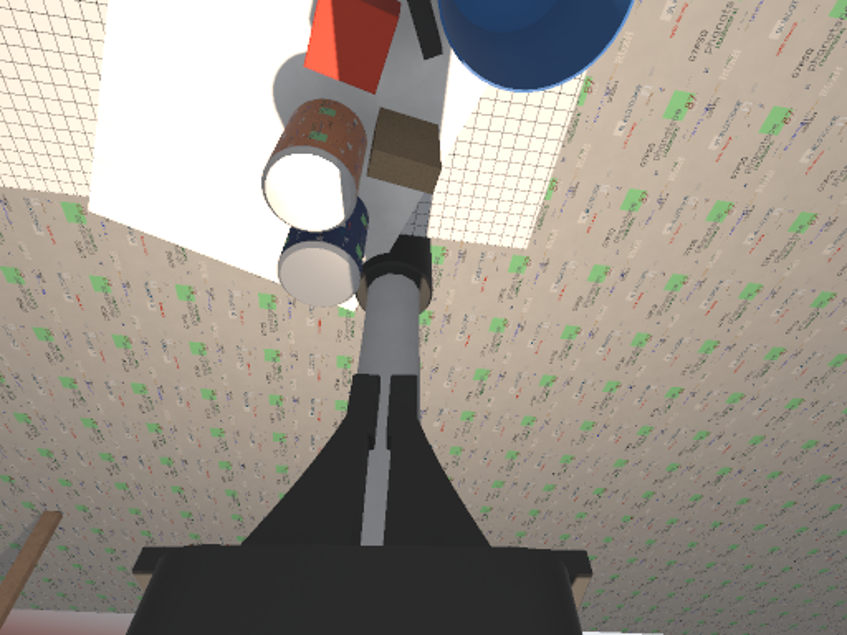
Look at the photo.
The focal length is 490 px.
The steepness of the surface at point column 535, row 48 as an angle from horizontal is 86 degrees.
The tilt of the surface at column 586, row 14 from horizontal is 87 degrees.
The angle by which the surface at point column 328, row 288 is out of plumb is 90 degrees.
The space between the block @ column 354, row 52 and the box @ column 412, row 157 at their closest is 28 millimeters.
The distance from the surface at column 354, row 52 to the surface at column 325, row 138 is 65 millimeters.
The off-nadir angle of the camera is 42 degrees.
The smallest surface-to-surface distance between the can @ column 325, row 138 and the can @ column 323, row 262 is 9 millimeters.
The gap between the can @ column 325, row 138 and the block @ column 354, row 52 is 34 millimeters.
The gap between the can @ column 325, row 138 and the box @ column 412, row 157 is 7 millimeters.
